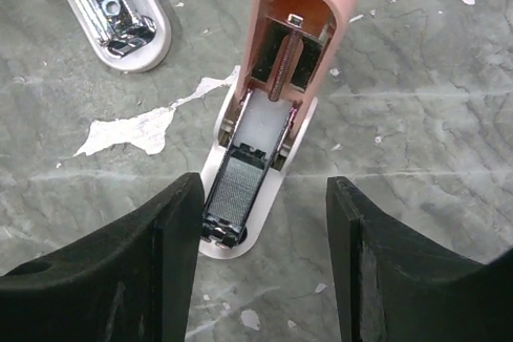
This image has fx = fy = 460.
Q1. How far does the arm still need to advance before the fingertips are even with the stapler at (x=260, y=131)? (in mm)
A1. 12 mm

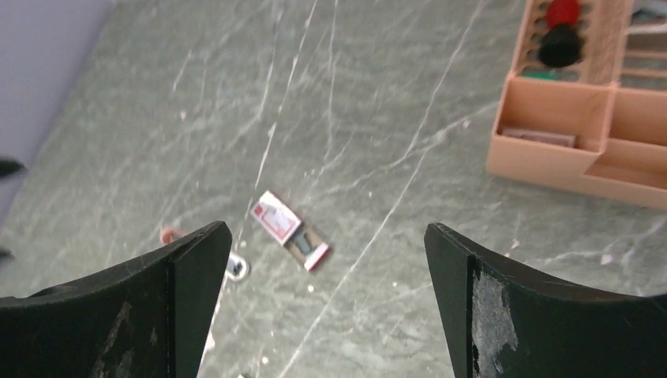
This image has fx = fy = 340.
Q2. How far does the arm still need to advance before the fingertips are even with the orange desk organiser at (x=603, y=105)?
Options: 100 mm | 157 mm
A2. 157 mm

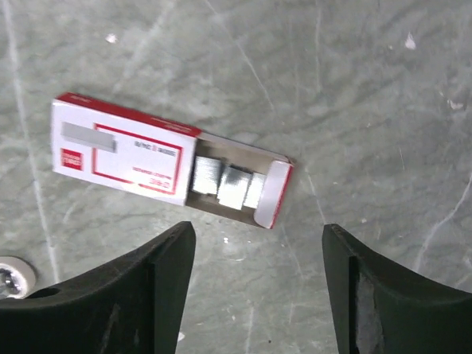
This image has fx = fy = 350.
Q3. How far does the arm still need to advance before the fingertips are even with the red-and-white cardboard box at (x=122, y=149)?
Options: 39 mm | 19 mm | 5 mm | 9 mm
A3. 39 mm

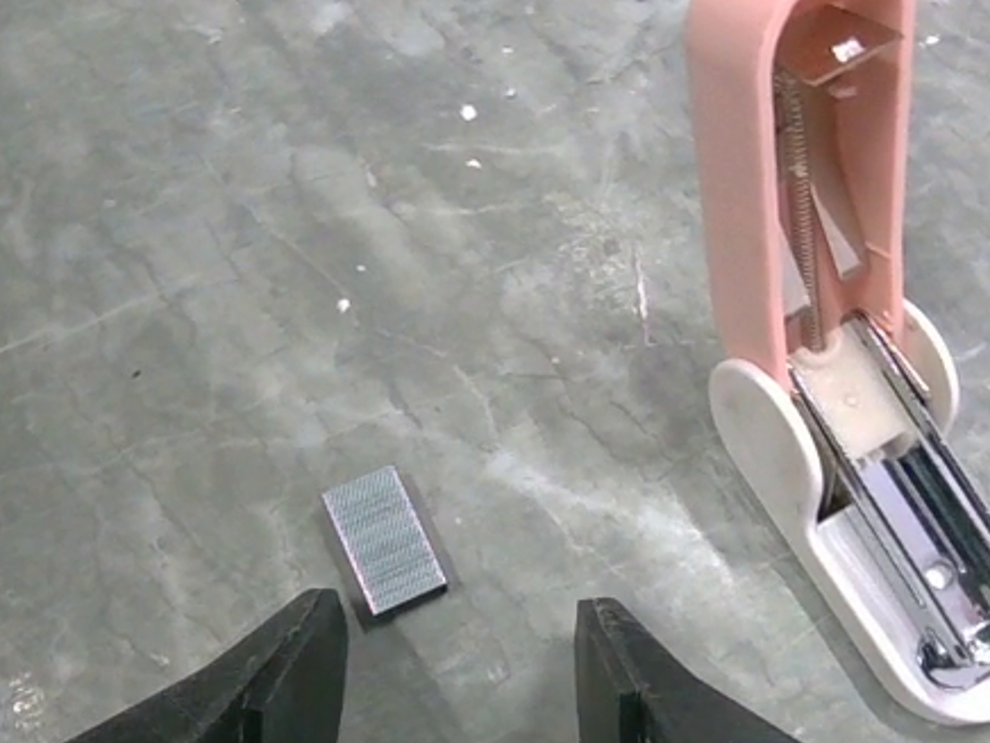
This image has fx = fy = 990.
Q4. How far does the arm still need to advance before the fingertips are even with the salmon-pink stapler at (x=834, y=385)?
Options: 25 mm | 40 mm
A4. 25 mm

